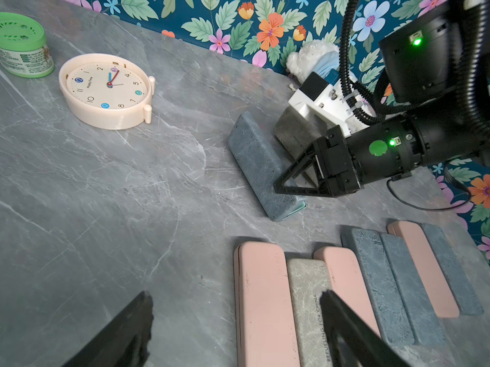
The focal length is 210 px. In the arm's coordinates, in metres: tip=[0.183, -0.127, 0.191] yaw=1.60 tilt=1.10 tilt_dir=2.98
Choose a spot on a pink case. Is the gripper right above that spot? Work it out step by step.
Pink case: at (265, 326)
Spot straight below the gripper: (184, 320)
Error right in the picture ≈ 0.090 m
Error up in the picture ≈ -0.007 m
Picture right, in the arm's axes = (cos(yaw), sin(yaw)) = (cos(1.60), sin(1.60)) = (-0.029, 1.000)
Picture up, in the arm's axes = (-sin(yaw), cos(yaw)) = (-1.000, -0.029)
Move = error right · picture right + error up · picture up = 0.090 · (-0.029, 1.000) + (-0.007) · (-1.000, -0.029) = (0.004, 0.090) m
Target = tip + move = (0.183, -0.127) + (0.004, 0.090) = (0.187, -0.037) m
Distance to move = √(0.004² + 0.090²) = 0.090 m
Lined up (within 0.02 m)? 0.090 ≥ 0.02, so no
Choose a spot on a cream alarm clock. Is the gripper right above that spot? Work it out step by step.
Cream alarm clock: at (108, 89)
Spot straight below the gripper: (184, 320)
Error right in the picture ≈ -0.166 m
Error up in the picture ≈ 0.285 m
Picture right, in the arm's axes = (cos(yaw), sin(yaw)) = (cos(1.60), sin(1.60)) = (-0.029, 1.000)
Picture up, in the arm's axes = (-sin(yaw), cos(yaw)) = (-1.000, -0.029)
Move = error right · picture right + error up · picture up = -0.166 · (-0.029, 1.000) + 0.285 · (-1.000, -0.029) = (-0.280, -0.174) m
Target = tip + move = (0.183, -0.127) + (-0.280, -0.174) = (-0.097, -0.301) m
Distance to move = √((-0.280)² + (-0.174)²) = 0.330 m
Lined up (within 0.02 m)? 0.330 ≥ 0.02, so no
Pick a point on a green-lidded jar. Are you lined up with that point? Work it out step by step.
Green-lidded jar: at (12, 32)
Spot straight below the gripper: (184, 320)
Error right in the picture ≈ -0.292 m
Error up in the picture ≈ 0.315 m
Picture right, in the arm's axes = (cos(yaw), sin(yaw)) = (cos(1.60), sin(1.60)) = (-0.029, 1.000)
Picture up, in the arm's axes = (-sin(yaw), cos(yaw)) = (-1.000, -0.029)
Move = error right · picture right + error up · picture up = -0.292 · (-0.029, 1.000) + 0.315 · (-1.000, -0.029) = (-0.307, -0.301) m
Target = tip + move = (0.183, -0.127) + (-0.307, -0.301) = (-0.124, -0.428) m
Distance to move = √((-0.307)² + (-0.301)²) = 0.430 m
Lined up (within 0.02 m)? 0.430 ≥ 0.02, so no
